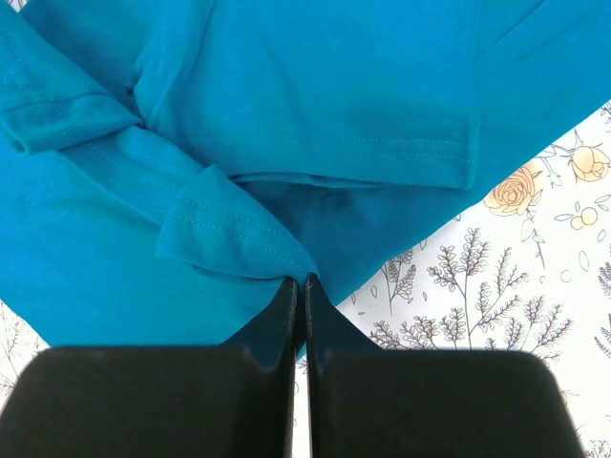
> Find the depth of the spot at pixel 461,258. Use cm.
19.7 cm
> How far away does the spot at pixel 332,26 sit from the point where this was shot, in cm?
18.5 cm
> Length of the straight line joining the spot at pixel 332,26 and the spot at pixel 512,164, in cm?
11.3 cm
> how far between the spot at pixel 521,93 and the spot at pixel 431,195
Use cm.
6.4 cm
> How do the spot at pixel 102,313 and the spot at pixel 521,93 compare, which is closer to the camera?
The spot at pixel 521,93
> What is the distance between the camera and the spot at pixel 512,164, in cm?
18.5 cm
